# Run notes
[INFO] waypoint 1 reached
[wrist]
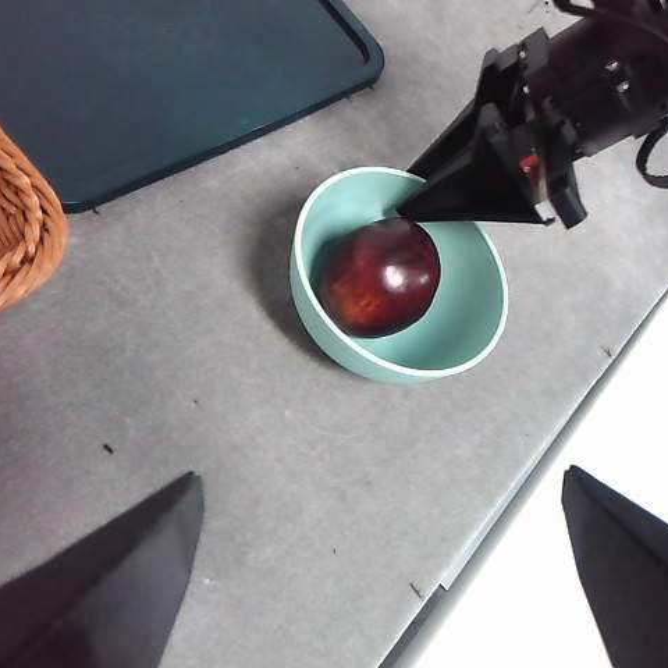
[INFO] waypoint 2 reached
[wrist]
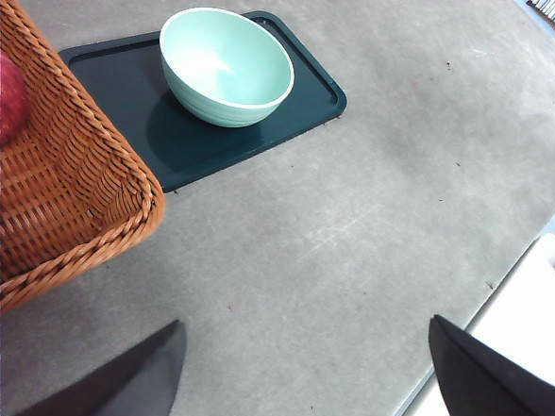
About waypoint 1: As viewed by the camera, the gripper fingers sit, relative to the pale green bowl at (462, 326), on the left.
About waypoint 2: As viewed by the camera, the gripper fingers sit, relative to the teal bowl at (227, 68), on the right.
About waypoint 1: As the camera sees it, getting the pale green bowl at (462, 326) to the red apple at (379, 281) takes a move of 4.6 centimetres to the left, 2.2 centimetres up and 3.5 centimetres back.
